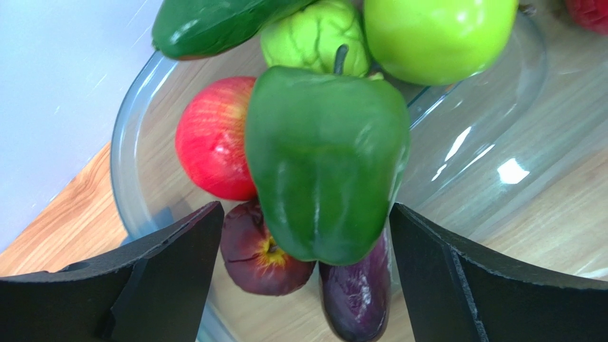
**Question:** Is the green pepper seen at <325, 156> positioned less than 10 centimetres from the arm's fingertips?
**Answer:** yes

